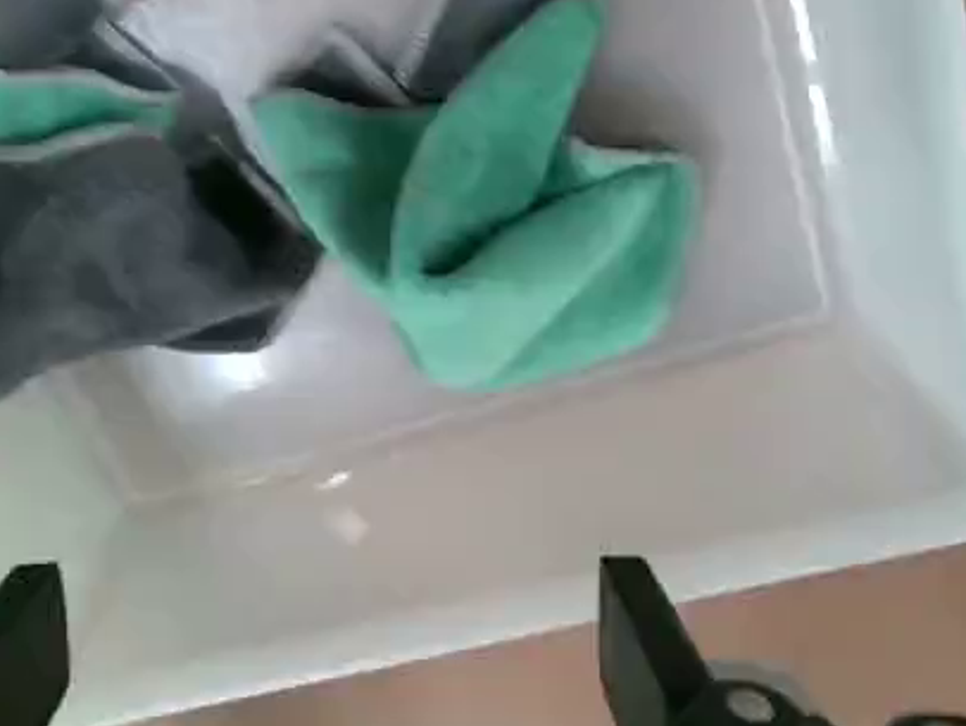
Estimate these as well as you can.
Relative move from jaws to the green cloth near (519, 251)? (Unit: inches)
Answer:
right 1.7 inches, up 1.6 inches, forward 4.3 inches
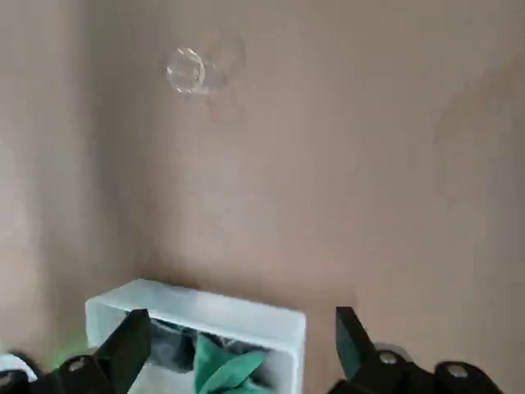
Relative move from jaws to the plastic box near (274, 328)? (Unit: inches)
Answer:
right 0.9 inches, down 5.9 inches, forward 9.9 inches
